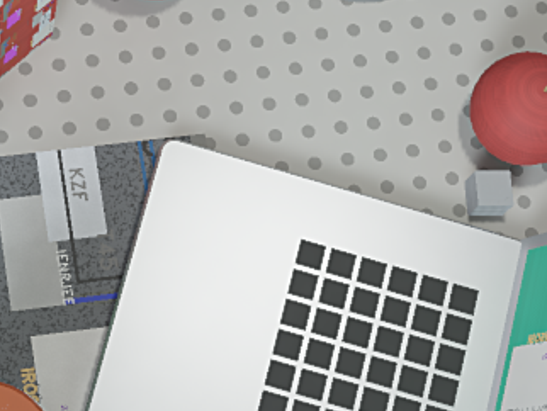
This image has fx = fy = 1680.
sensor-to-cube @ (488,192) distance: 103 centimetres
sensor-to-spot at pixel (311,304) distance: 99 centimetres
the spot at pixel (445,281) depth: 101 centimetres
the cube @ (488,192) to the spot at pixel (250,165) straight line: 14 centimetres
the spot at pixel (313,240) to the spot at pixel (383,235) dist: 4 centimetres
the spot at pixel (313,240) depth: 101 centimetres
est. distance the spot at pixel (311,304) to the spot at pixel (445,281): 8 centimetres
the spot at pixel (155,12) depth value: 104 centimetres
